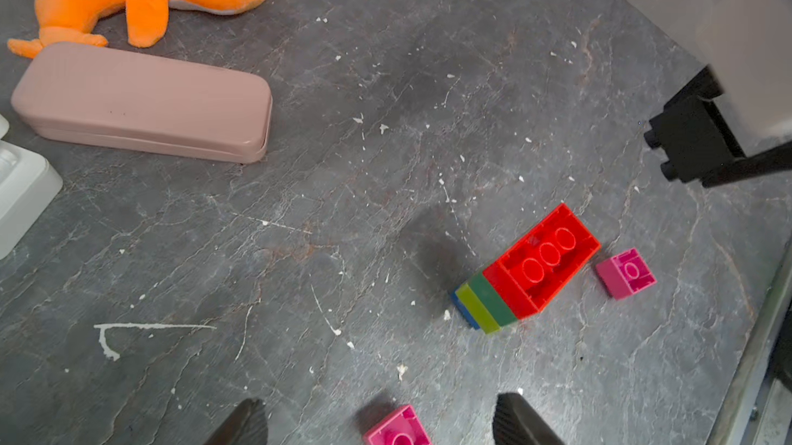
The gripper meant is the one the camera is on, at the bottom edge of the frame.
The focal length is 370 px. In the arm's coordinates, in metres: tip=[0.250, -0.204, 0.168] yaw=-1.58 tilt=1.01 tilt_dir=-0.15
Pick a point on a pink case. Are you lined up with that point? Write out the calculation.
Pink case: pixel (93, 96)
Where the gripper would land if lowered straight down: (327, 433)
Offset right in the picture ≈ -0.178 m
Offset up in the picture ≈ 0.191 m
Picture right, in the arm's axes = (cos(yaw), sin(yaw)) = (cos(-1.58), sin(-1.58)) = (-0.009, -1.000)
Picture up, in the arm's axes = (-sin(yaw), cos(yaw)) = (1.000, -0.009)
Move = offset right · picture right + offset up · picture up = -0.178 · (-0.009, -1.000) + 0.191 · (1.000, -0.009) = (0.193, 0.176) m
Target = tip + move = (0.250, -0.204) + (0.193, 0.176) = (0.443, -0.028) m
Distance to move = √(0.193² + 0.176²) = 0.261 m
Lined up (within 0.02 m)? 0.261 ≥ 0.02, so no
